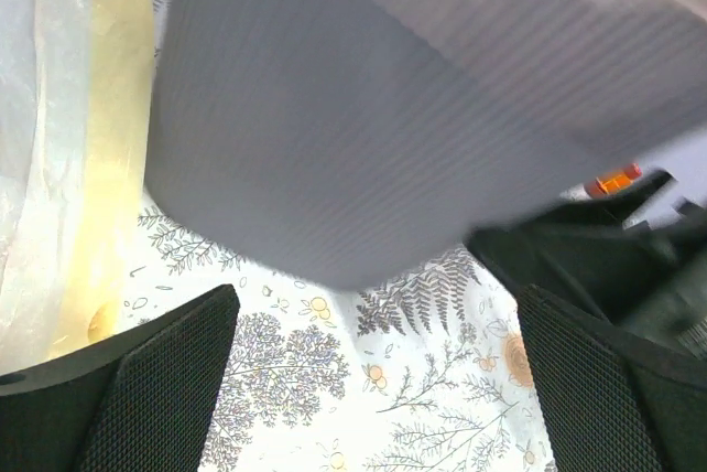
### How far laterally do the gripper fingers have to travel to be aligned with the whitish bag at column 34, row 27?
Probably 15 centimeters left.

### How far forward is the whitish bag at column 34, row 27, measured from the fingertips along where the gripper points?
11 centimeters or so.

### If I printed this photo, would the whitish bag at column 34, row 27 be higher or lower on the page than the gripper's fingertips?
In the photo, the whitish bag at column 34, row 27 appears higher than the gripper's fingertips.

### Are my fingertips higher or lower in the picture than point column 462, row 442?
In the picture, the fingertips appear higher than point column 462, row 442.

